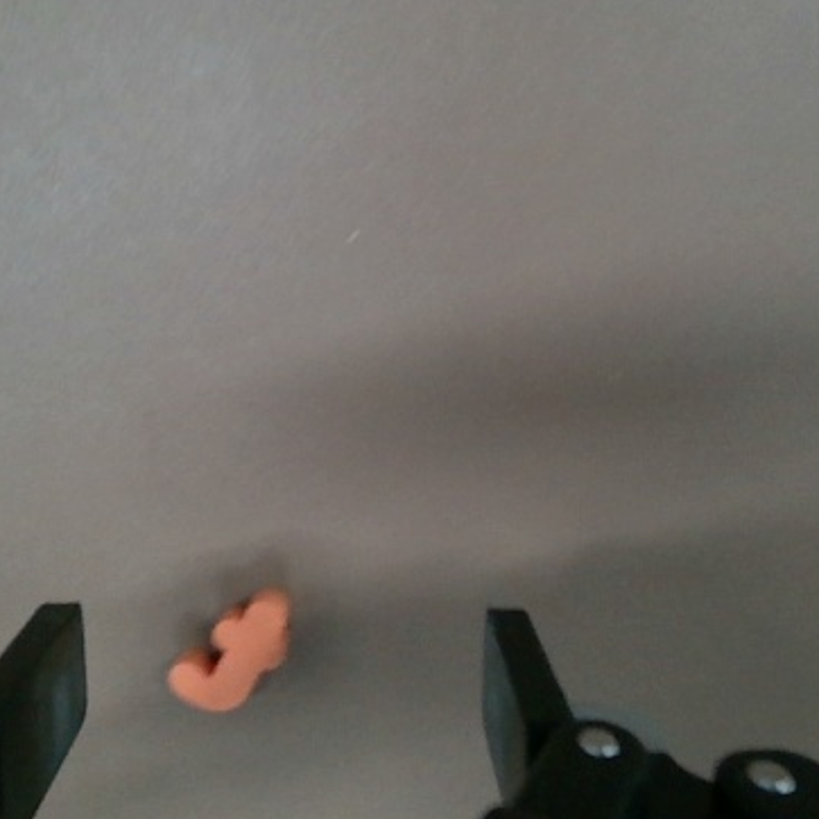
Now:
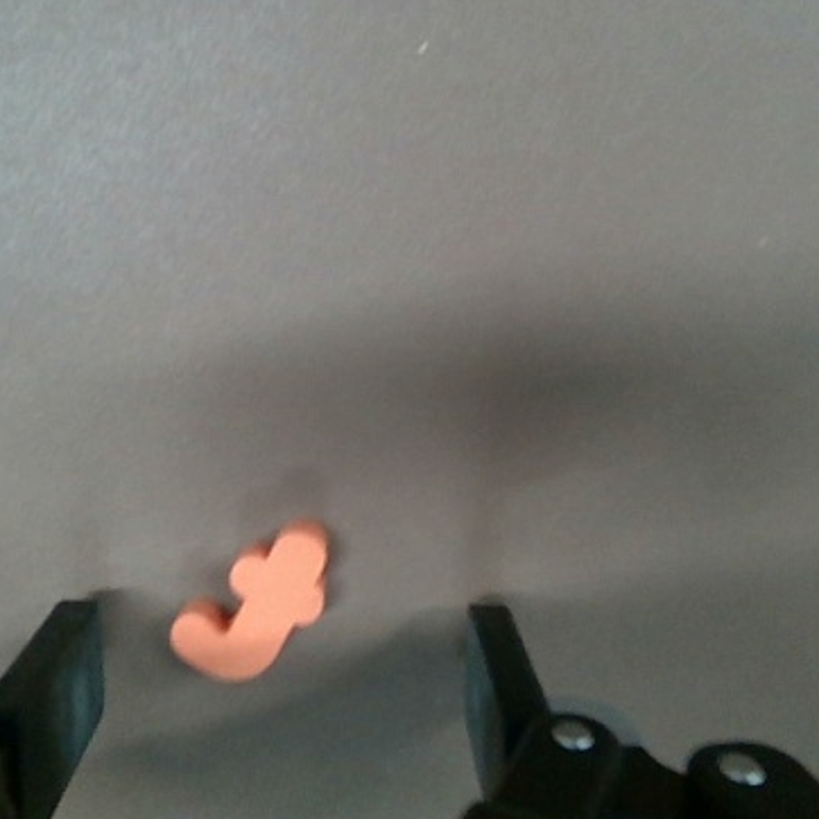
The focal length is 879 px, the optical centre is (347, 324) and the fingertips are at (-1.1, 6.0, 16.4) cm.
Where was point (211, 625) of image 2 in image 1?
[199, 670]
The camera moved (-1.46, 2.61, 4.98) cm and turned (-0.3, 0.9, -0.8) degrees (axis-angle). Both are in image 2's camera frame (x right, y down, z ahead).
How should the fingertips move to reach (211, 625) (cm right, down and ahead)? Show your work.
In image 1: (199, 670)
Lens distortion: small
With the camera's turn undone = (199, 670) rotated by (0.3, -0.9, 0.8) degrees = (180, 663)
Disparity in y = 663 - 625 = 38 px
Pixels from centre = 663 - 324 = 339 px
Depth = (focal length * move down - pixels from centre * move ahead) / disparity = (879 * 2.61 - 339 * 4.98) / 38 = (2294.19 - 1688.22) / 38 = 605.97 / 38 = 15.9 cm
Right of the camera = (x - centre x) * depth / focal length = (211 - 347) * 15.9 / 879 = -2.5 cm
Down from the camera = (y - centre y) * depth / focal length = (625 - 324) * 15.9 / 879 = 5.4 cm
Offset = (right, down, depth) - fingertips = (-2.5, 5.4, 15.9) - (-1.1, 6.0, 16.4) = (-1.4, -0.6, -0.5) cm
Between the fingers? yes
